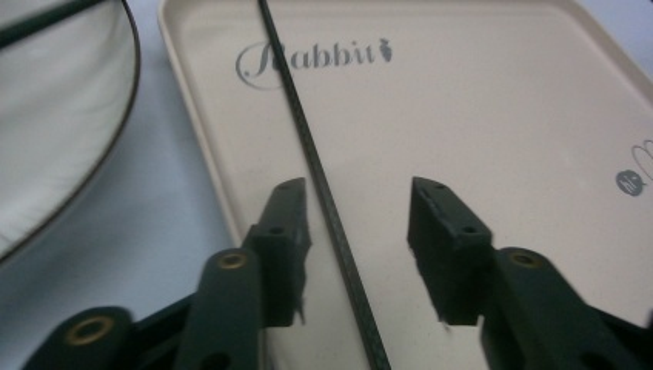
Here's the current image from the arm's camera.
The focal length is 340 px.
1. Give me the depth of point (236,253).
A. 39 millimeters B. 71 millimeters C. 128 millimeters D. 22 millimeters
B
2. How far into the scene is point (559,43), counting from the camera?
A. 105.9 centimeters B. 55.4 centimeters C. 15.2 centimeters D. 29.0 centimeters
D
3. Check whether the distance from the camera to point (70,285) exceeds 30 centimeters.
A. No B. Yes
A
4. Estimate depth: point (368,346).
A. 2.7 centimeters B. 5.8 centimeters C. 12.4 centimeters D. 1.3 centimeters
C
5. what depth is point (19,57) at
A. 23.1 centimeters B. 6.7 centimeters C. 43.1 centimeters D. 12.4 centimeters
D
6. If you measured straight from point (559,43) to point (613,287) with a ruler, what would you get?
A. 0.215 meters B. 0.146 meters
A
